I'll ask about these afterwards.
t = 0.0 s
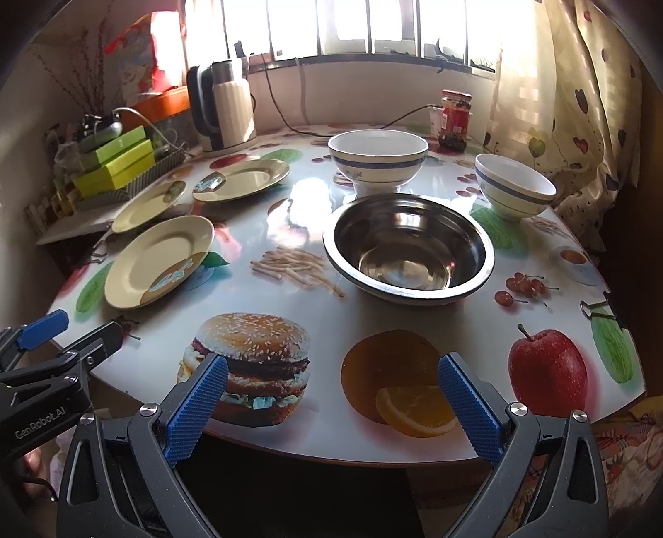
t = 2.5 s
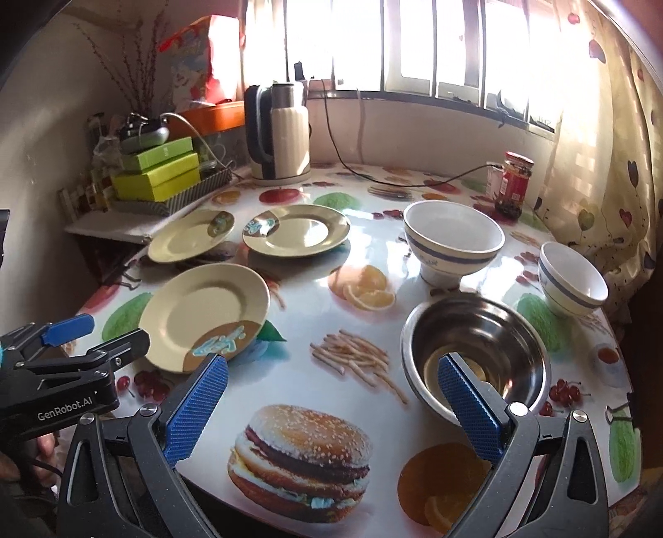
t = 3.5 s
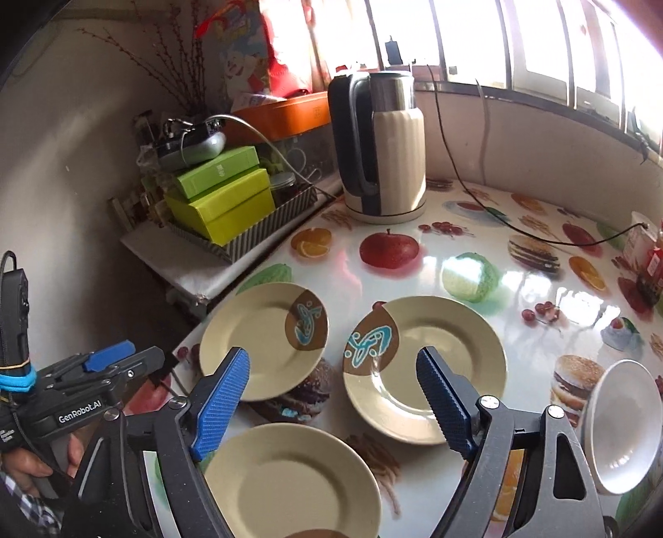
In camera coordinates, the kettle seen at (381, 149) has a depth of 31.5 cm.
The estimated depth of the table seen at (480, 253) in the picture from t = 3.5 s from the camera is 31.0 cm.
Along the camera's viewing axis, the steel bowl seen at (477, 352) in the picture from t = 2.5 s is 19.4 cm out.
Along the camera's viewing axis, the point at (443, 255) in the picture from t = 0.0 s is 20.6 cm out.
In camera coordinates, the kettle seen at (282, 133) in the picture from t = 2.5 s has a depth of 46.7 cm.
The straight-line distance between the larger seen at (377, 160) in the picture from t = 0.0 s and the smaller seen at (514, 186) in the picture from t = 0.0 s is 14.9 cm.
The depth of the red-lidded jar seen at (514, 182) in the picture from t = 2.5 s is 38.5 cm.
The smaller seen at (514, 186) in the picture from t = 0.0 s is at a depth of 20.1 cm.
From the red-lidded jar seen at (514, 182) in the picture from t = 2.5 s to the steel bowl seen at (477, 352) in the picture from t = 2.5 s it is 40.1 cm.
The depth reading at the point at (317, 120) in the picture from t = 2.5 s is 64.1 cm.
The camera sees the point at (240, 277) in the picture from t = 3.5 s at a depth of 41.1 cm.
